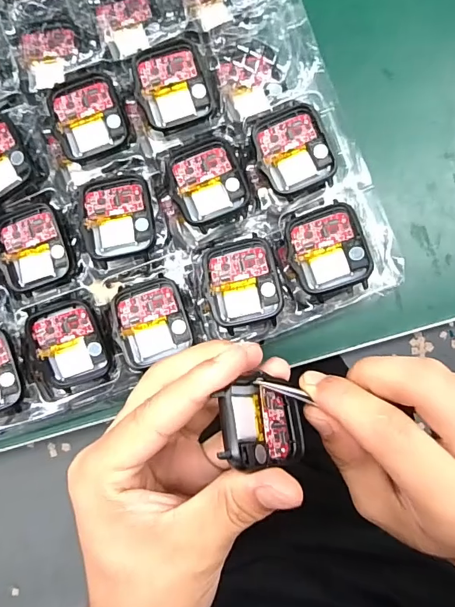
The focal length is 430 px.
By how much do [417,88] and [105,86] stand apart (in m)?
0.197

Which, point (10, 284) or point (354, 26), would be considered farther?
point (354, 26)

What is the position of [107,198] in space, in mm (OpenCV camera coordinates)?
(-64, -56, 230)

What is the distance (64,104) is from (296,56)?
0.129 meters

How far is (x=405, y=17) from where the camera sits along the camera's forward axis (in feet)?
0.923

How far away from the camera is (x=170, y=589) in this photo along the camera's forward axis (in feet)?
0.561

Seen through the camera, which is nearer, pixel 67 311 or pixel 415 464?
pixel 415 464

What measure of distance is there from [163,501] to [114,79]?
21.5 centimetres

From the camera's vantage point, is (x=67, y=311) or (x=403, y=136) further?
(x=403, y=136)

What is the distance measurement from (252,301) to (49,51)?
18.5cm

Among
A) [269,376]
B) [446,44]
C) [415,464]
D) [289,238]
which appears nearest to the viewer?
[415,464]

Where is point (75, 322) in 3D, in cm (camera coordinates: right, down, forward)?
(-8.0, 1.0, 22.8)

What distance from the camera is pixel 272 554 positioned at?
394mm

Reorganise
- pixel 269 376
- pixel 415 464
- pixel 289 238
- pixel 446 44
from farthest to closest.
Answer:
pixel 446 44 > pixel 289 238 > pixel 269 376 > pixel 415 464

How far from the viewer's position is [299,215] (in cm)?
23.1

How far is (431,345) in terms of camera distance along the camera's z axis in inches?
39.27

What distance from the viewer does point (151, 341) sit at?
226mm

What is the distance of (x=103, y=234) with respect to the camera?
8.99 inches

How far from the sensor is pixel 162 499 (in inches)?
7.21

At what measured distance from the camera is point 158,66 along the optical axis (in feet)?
0.761

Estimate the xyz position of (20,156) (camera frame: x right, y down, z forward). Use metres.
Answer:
(-0.109, -0.077, 0.228)

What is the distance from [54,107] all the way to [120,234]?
0.079 meters

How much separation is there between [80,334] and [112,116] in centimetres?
11.9
